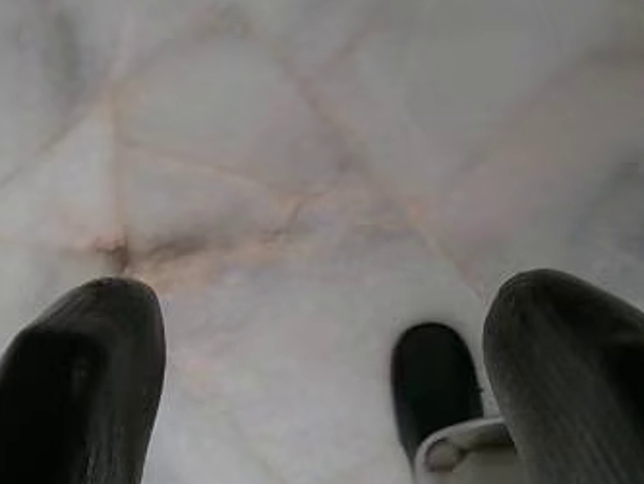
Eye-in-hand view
Prompt: Guess how far pixel (x=64, y=273) is from the lens. I need it in mm. Use a full sentence.
Response: The camera depth at pixel (x=64, y=273) is 708 mm.

Prompt: Give me the depth of pixel (x=316, y=450). I need it in mm. Use a full sentence.
Response: The range from the camera to pixel (x=316, y=450) is 677 mm.

Prompt: Can you tell how far pixel (x=219, y=148) is from the camera? I need it in mm. Use a full sentence.
Response: From where the picture was taken, pixel (x=219, y=148) is about 704 mm away.

Prompt: Tell me the distance from the viewpoint to pixel (x=294, y=364). I need it in mm. Use a full sentence.
Response: The camera sees pixel (x=294, y=364) at a depth of 684 mm.

